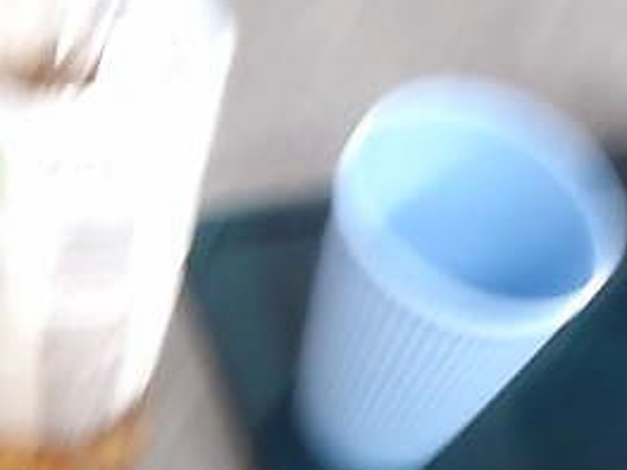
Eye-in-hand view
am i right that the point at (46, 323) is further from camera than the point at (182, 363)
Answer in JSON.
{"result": false}
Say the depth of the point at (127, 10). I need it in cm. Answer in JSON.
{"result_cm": 20.5}
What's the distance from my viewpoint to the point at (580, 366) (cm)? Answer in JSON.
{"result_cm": 43.5}
